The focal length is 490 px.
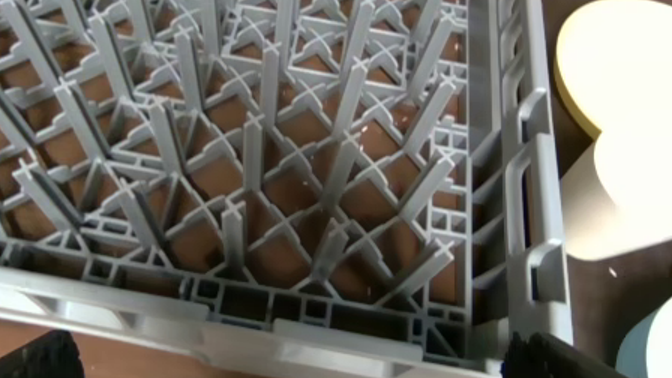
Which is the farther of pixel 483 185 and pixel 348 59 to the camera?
pixel 348 59

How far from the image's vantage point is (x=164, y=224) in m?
0.305

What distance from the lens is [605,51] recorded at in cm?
45.1

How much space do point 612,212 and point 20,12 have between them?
36.7 centimetres

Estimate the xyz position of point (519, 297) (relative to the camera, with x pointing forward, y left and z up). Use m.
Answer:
(0.259, -0.094, -0.056)

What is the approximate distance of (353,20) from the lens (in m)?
0.350

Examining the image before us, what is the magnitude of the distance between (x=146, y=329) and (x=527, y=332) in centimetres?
18.6

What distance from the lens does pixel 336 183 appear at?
30.7cm

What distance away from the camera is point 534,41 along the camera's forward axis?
1.017 feet

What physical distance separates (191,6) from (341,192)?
21.2cm

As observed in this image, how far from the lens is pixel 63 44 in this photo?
0.363 meters

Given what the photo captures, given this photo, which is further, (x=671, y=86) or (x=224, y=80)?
(x=671, y=86)

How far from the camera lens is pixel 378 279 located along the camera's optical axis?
1.045ft

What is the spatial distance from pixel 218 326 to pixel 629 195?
0.236 meters

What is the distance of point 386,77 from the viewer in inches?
15.47

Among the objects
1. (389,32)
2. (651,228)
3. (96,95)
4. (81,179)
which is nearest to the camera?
(651,228)

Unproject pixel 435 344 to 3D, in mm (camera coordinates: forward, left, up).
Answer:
(300, -59, -94)

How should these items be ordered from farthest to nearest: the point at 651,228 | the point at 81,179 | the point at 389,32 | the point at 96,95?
the point at 389,32 → the point at 96,95 → the point at 81,179 → the point at 651,228

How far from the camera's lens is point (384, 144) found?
36.8cm

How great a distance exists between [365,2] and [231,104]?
122mm

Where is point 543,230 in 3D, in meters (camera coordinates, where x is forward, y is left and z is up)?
(0.253, -0.103, -0.021)

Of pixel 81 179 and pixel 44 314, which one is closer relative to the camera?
pixel 44 314

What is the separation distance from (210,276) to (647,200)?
0.838 ft
